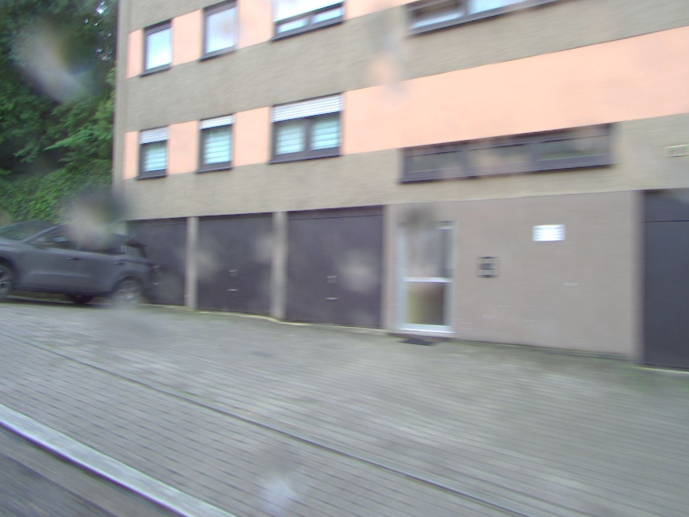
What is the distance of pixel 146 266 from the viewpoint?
11.4m

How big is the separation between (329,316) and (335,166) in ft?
9.79

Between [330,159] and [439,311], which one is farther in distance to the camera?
[439,311]

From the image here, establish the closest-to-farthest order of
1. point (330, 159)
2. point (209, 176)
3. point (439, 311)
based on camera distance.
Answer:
point (330, 159)
point (439, 311)
point (209, 176)

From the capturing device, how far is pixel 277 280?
33.6 feet

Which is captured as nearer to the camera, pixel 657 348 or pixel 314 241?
pixel 657 348

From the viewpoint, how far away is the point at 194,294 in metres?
11.6

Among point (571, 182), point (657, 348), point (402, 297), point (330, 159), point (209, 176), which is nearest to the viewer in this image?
point (657, 348)

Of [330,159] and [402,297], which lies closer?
[402,297]

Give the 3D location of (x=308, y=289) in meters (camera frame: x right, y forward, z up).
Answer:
(-0.75, 9.95, -0.64)

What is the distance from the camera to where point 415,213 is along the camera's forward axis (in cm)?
865

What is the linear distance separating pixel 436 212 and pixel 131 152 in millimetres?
8950

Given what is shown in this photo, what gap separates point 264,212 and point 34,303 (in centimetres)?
527

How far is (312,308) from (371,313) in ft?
4.72

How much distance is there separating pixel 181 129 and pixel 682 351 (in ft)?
38.0

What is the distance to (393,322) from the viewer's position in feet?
28.8

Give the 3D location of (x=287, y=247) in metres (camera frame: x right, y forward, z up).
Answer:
(-1.23, 10.22, 0.22)

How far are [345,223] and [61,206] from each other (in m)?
12.7

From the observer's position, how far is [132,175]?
1303 centimetres

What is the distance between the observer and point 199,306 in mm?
11529

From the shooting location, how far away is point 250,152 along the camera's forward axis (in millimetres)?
10841

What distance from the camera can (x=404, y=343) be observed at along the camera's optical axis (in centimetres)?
805

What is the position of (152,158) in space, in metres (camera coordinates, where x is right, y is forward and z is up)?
(-5.11, 12.91, 2.58)
